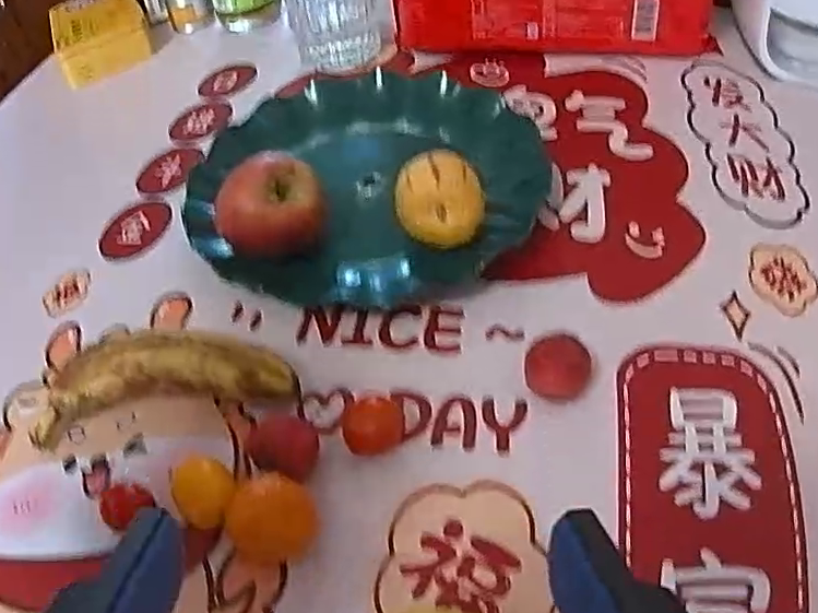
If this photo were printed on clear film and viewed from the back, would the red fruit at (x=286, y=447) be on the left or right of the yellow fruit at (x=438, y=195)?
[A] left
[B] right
B
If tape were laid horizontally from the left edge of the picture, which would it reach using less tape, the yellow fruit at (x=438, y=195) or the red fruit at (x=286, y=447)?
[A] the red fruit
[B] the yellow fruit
A
